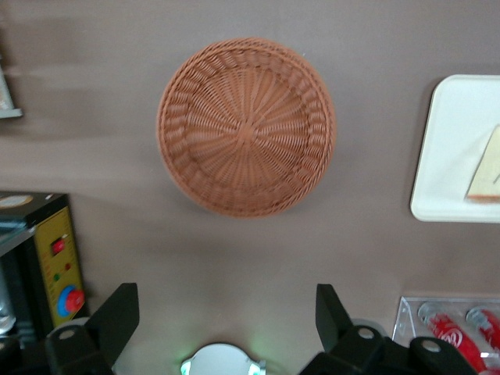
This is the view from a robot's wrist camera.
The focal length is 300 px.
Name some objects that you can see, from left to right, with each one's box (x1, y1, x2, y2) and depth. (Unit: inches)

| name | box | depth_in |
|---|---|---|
| black and yellow machine | [0, 191, 88, 345] | 20.8 |
| round wicker basket | [157, 38, 336, 217] | 21.1 |
| clear plastic container | [392, 297, 500, 370] | 26.7 |
| white rectangular tray | [411, 75, 500, 223] | 20.9 |
| red soda bottle | [418, 302, 487, 373] | 23.7 |

